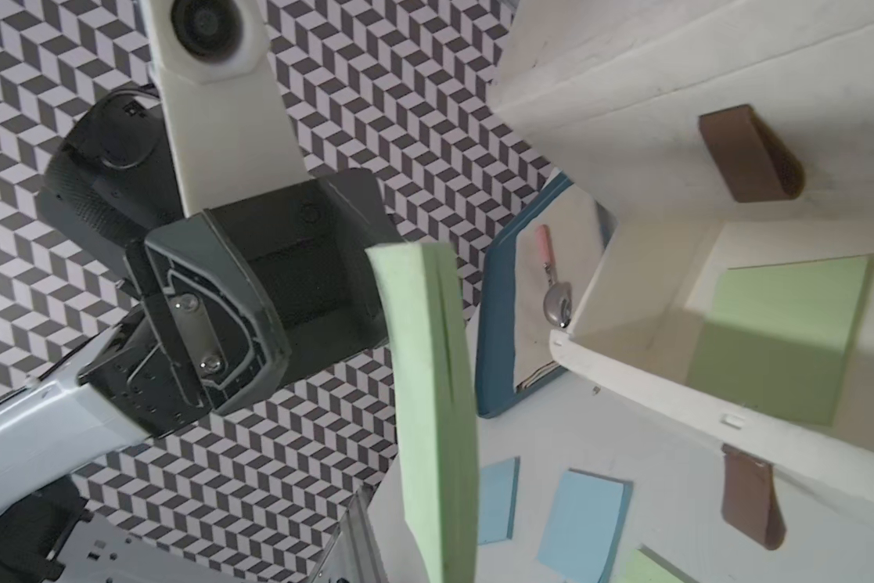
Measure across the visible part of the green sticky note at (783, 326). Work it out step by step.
Real span: about 6.8 cm
Edges: (711, 309), (850, 343)
Apparent span = sqrt((850 - 711)^2 + (343 - 309)^2) = 143 px
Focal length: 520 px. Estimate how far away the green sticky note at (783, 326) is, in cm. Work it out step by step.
Depth = focal length * real span / apparent span = 520 * 6.8 / 143 = 24.7 cm
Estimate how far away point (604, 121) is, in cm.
21.0
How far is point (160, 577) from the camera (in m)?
0.447
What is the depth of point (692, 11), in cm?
14.1
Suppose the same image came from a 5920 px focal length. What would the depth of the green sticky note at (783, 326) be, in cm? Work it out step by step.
Depth = focal length * real span / apparent span = 5920 * 6.8 / 143 = 281.5 cm
